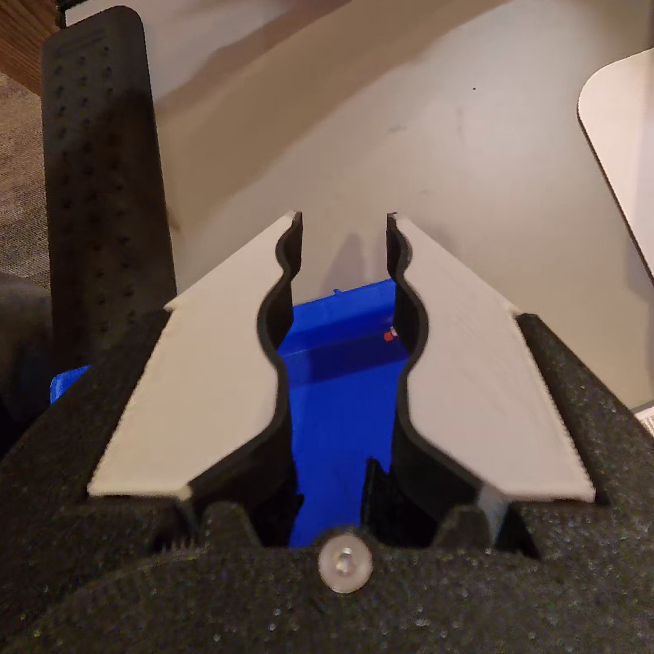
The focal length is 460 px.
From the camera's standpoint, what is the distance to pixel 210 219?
1.153ft

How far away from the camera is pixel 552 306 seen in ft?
0.895

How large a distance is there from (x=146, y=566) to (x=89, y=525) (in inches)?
0.50

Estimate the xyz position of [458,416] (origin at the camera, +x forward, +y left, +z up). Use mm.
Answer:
(74, -21, -13)

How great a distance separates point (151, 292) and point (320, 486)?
0.588 ft

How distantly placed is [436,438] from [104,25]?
1.523 feet

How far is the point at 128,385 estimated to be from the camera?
8.1 cm

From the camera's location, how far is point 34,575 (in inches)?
2.34

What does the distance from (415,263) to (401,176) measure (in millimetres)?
223

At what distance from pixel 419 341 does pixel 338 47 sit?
1.071 ft

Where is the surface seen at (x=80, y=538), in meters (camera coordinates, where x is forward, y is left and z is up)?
(0.062, 0.030, -0.025)

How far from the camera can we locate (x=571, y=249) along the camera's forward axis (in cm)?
27.1

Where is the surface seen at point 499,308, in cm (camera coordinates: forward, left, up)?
(9.4, -3.6, 0.4)

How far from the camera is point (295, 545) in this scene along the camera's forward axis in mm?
306

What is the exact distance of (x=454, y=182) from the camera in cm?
29.7

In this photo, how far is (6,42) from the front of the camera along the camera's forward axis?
25.62 inches

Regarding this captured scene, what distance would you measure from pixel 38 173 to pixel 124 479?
176.8 centimetres

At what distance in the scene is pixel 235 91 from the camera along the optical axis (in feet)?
1.168
